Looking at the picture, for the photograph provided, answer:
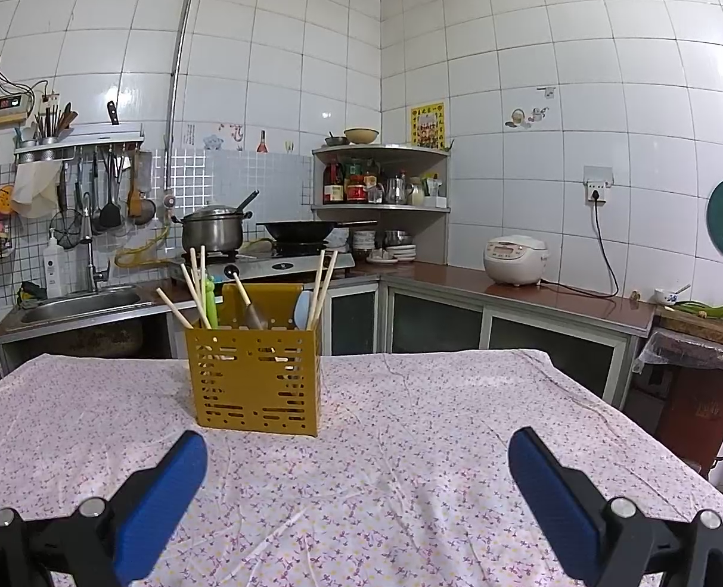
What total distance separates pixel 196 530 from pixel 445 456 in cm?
26.9

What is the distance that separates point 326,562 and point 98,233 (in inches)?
59.67

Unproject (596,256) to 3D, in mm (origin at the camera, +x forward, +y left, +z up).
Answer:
(1409, -1057, 185)

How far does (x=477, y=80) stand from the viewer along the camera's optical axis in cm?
171.2

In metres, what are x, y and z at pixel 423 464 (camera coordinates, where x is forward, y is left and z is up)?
(0.356, -0.067, -0.181)

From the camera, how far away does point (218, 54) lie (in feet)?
4.832

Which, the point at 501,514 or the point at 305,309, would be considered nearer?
the point at 501,514

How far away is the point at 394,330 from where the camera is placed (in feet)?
5.398

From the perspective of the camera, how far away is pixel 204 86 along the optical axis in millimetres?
1471

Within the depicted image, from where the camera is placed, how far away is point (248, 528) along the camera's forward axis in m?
0.254

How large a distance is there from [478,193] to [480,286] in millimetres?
675

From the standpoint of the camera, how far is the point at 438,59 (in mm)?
1859

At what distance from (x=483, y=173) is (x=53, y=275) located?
2079 millimetres

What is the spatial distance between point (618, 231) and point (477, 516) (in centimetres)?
153.7

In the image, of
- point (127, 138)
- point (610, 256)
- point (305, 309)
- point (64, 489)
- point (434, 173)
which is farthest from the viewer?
point (434, 173)

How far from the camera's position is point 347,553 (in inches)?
9.27

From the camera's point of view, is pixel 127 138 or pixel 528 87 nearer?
pixel 127 138

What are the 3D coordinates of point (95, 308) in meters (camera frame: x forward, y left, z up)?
(1.019, 0.909, -0.033)

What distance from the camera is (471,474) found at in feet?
1.097

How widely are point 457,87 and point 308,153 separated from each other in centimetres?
93.5

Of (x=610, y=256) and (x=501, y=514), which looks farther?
(x=610, y=256)

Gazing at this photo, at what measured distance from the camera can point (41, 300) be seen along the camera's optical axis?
1035mm

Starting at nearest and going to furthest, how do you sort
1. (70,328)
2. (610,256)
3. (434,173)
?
1. (70,328)
2. (610,256)
3. (434,173)
